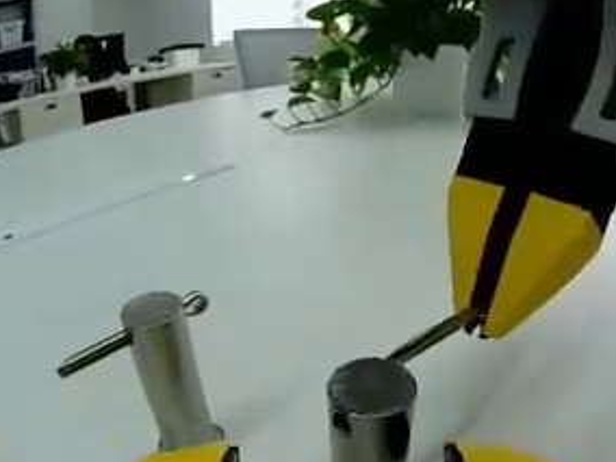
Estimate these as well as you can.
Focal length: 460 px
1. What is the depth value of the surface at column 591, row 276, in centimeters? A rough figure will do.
25 cm, roughly.
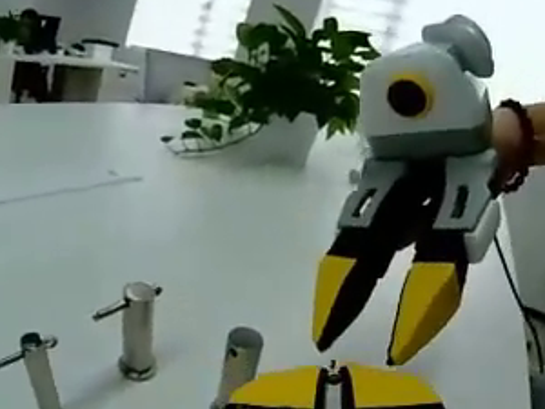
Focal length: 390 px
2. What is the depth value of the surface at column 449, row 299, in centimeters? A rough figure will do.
15 cm, roughly.
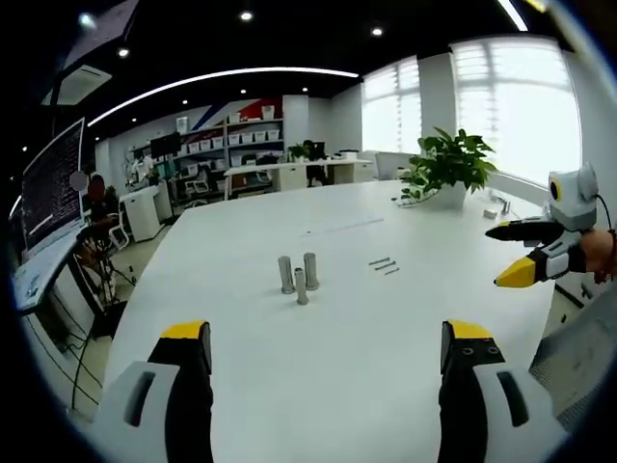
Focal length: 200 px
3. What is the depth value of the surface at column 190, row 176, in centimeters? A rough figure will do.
412 cm, roughly.
